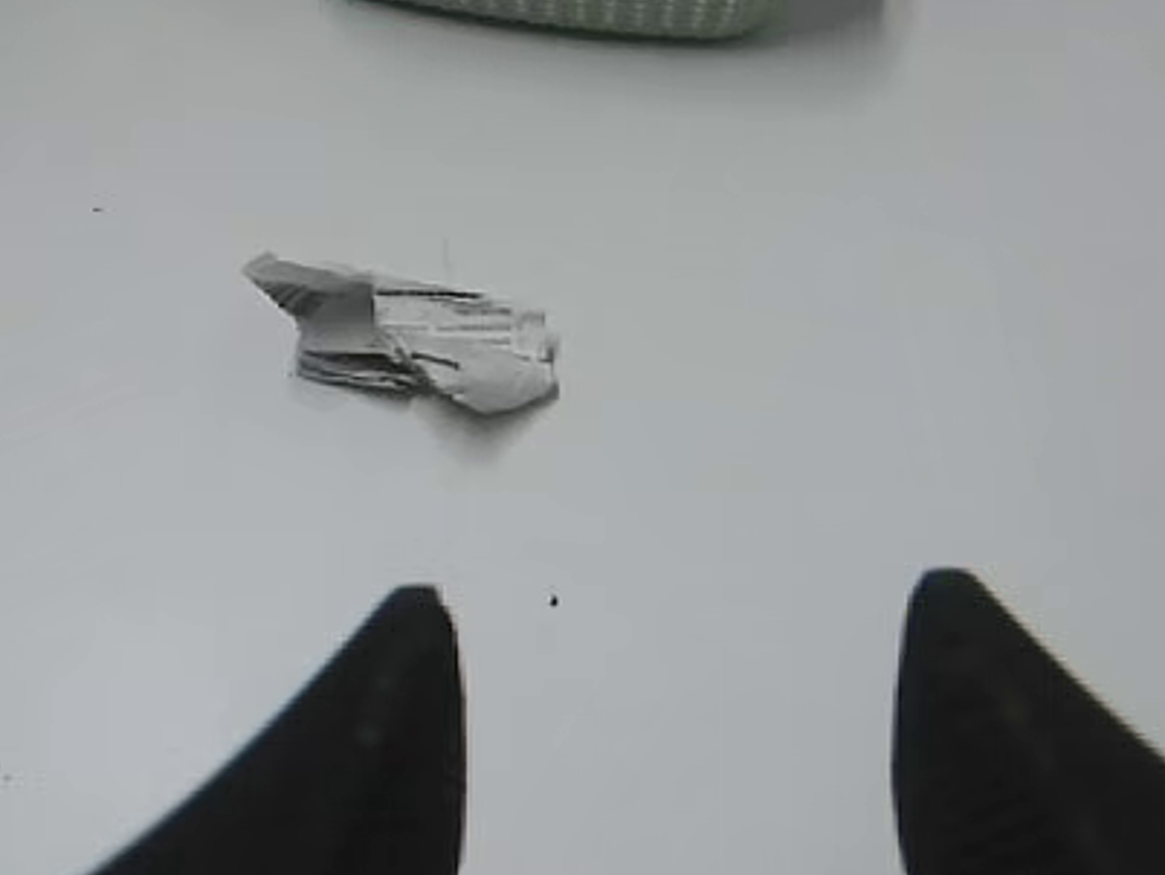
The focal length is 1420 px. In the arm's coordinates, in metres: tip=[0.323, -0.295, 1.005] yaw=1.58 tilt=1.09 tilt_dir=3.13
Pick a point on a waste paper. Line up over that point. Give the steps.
Waste paper: at (407, 331)
Where the gripper would land: below the picture
Gap right in the picture ≈ -0.066 m
Gap up in the picture ≈ 0.213 m
Picture right, in the arm's axes = (cos(yaw), sin(yaw)) = (cos(1.58), sin(1.58)) = (-0.009, 1.000)
Picture up, in the arm's axes = (-sin(yaw), cos(yaw)) = (-1.000, -0.009)
Move = gap right × picture right + gap up × picture up = -0.066 × (-0.009, 1.000) + 0.213 × (-1.000, -0.009) = (-0.212, -0.068) m
New position = tip + move = (0.323, -0.295) + (-0.212, -0.068) = (0.111, -0.363) m
Distance to move = √((-0.212)² + (-0.068)²) = 0.223 m
Lined up before moving (within 0.02 m)? 0.223 ≥ 0.02, so no
